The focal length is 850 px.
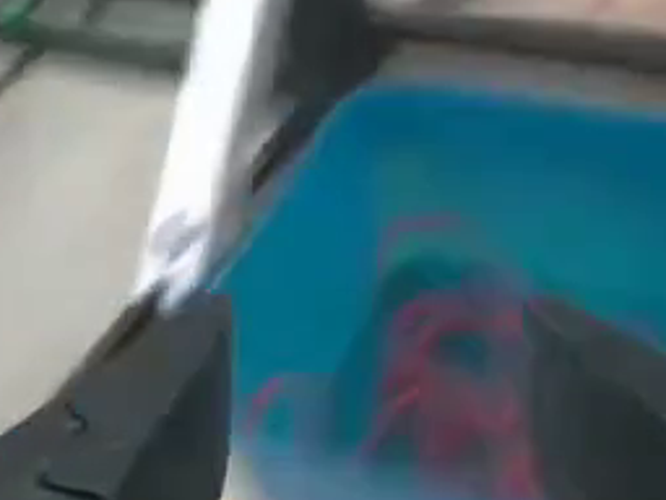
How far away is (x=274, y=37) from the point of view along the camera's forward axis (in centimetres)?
29.7

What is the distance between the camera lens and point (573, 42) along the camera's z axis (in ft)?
1.09

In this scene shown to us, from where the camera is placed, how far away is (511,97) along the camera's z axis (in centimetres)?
23.6

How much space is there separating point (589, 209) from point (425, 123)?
0.175 ft

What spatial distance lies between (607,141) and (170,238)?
0.498ft

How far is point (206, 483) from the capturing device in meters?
0.09

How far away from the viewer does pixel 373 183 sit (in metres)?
0.25

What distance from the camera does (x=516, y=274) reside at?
271 millimetres

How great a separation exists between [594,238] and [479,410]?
2.38 inches

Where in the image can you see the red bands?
(438,355)

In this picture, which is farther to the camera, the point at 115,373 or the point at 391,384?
the point at 391,384

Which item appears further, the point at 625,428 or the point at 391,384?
the point at 391,384

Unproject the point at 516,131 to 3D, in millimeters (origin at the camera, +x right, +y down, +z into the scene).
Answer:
(52, -34, 241)

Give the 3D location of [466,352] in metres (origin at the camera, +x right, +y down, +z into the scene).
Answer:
(0.040, 0.030, 0.258)

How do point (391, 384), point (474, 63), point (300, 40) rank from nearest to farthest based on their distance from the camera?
point (391, 384)
point (300, 40)
point (474, 63)

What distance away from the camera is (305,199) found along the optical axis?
0.23 meters

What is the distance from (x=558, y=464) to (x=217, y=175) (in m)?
0.21

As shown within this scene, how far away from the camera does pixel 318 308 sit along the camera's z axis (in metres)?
0.24
